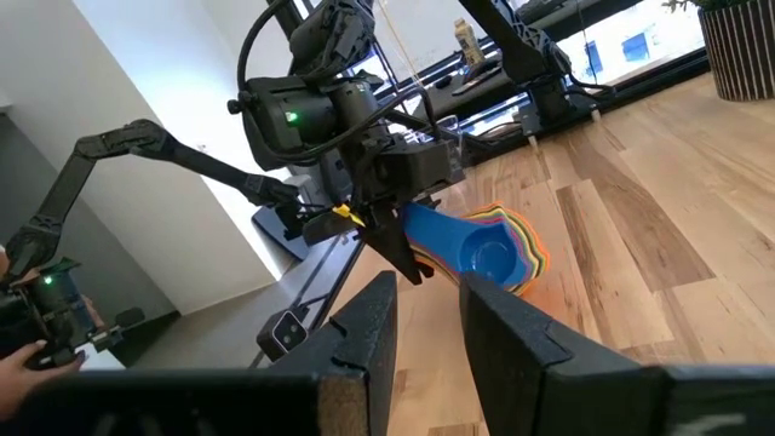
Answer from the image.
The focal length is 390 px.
Q: How far are the gripper fingertips from the yellow tag?
A: 23.4 cm.
